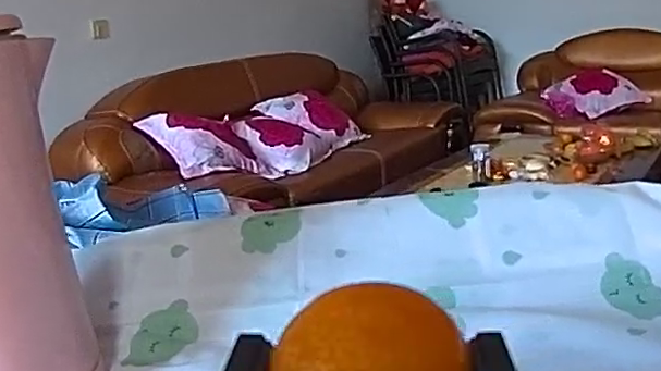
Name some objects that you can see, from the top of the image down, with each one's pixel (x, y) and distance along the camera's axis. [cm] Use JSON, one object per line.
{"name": "pink floral pillow", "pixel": [589, 94], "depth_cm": 341.6}
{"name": "pink floral pillow", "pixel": [313, 111], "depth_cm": 319.4}
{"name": "brown leather sofa", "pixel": [403, 138], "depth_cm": 336.7}
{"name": "pink floral pillow", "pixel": [197, 146], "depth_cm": 247.0}
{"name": "pink floral pillow", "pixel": [278, 148], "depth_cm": 276.0}

